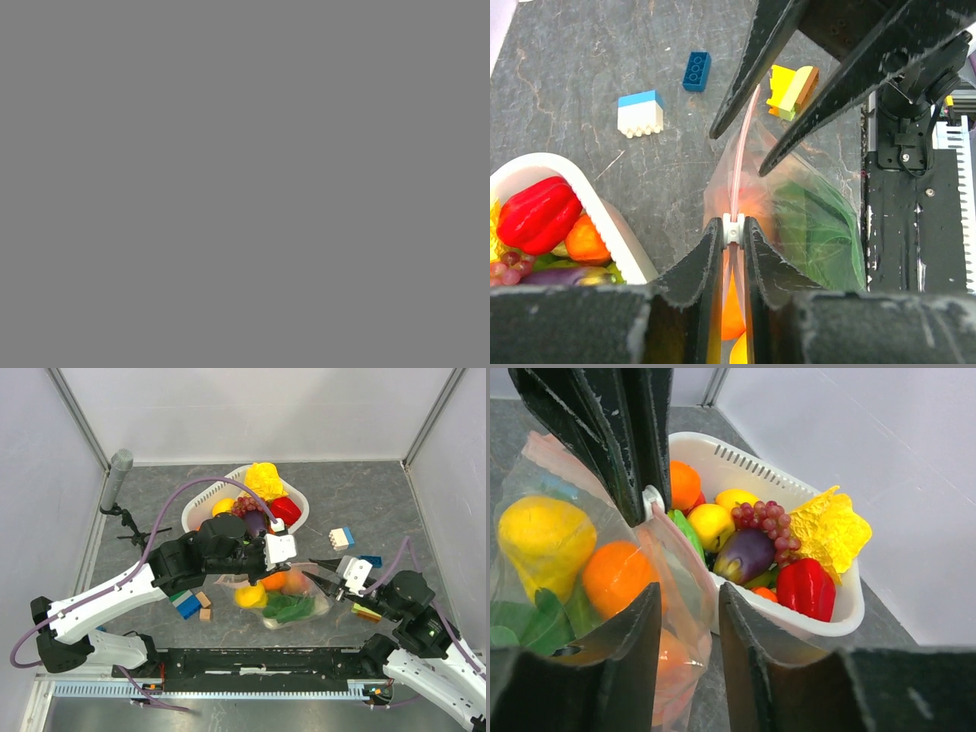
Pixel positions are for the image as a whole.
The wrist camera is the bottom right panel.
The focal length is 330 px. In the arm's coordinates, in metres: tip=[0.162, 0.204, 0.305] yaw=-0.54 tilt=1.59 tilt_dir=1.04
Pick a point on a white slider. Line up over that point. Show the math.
White slider: at (648, 500)
Where the gripper would land: (600, 728)
Error right in the picture ≈ -0.027 m, after correcting for the viewing angle (in raw pixels, the point is right of the landing spot)
Error up in the picture ≈ 0.027 m
Picture right, in the arm's axes = (cos(yaw), sin(yaw)) = (cos(-0.54), sin(-0.54)) = (0.858, -0.514)
Picture up, in the arm's axes = (-sin(yaw), cos(yaw)) = (0.514, 0.858)
Move = error right × picture right + error up × picture up = -0.027 × (0.858, -0.514) + 0.027 × (0.514, 0.858) = (-0.009, 0.037) m
New position = tip + move = (0.162, 0.204) + (-0.009, 0.037) = (0.153, 0.241) m
Distance to move = √((-0.009)² + 0.037²) = 0.038 m
Lined up before the move (within 0.02 m)? 0.038 ≥ 0.02, so no
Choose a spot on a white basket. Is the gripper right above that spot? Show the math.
White basket: at (729, 462)
Where the gripper would land: (600, 728)
Error right in the picture ≈ 0.129 m
Error up in the picture ≈ 0.386 m
Picture right, in the arm's axes = (cos(yaw), sin(yaw)) = (cos(-0.54), sin(-0.54)) = (0.858, -0.514)
Picture up, in the arm's axes = (-sin(yaw), cos(yaw)) = (0.514, 0.858)
Move = error right × picture right + error up × picture up = 0.129 × (0.858, -0.514) + 0.386 × (0.514, 0.858) = (0.309, 0.265) m
New position = tip + move = (0.162, 0.204) + (0.309, 0.265) = (0.471, 0.469) m
Distance to move = √(0.309² + 0.265²) = 0.407 m
Lined up (within 0.02 m)? 0.407 ≥ 0.02, so no
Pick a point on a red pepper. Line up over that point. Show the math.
Red pepper: at (807, 587)
Where the gripper would land: (600, 728)
Error right in the picture ≈ 0.213 m
Error up in the picture ≈ 0.148 m
Picture right, in the arm's axes = (cos(yaw), sin(yaw)) = (cos(-0.54), sin(-0.54)) = (0.858, -0.514)
Picture up, in the arm's axes = (-sin(yaw), cos(yaw)) = (0.514, 0.858)
Move = error right × picture right + error up × picture up = 0.213 × (0.858, -0.514) + 0.148 × (0.514, 0.858) = (0.259, 0.018) m
New position = tip + move = (0.162, 0.204) + (0.259, 0.018) = (0.421, 0.222) m
Distance to move = √(0.259² + 0.018²) = 0.260 m
Lined up before the move (within 0.02 m)? 0.260 ≥ 0.02, so no
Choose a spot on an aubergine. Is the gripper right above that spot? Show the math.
Aubergine: at (745, 557)
Where the gripper would land: (600, 728)
Error right in the picture ≈ 0.138 m
Error up in the picture ≈ 0.189 m
Picture right, in the arm's axes = (cos(yaw), sin(yaw)) = (cos(-0.54), sin(-0.54)) = (0.858, -0.514)
Picture up, in the arm's axes = (-sin(yaw), cos(yaw)) = (0.514, 0.858)
Move = error right × picture right + error up × picture up = 0.138 × (0.858, -0.514) + 0.189 × (0.514, 0.858) = (0.216, 0.091) m
New position = tip + move = (0.162, 0.204) + (0.216, 0.091) = (0.378, 0.295) m
Distance to move = √(0.216² + 0.091²) = 0.234 m
Lined up (within 0.02 m)? 0.234 ≥ 0.02, so no
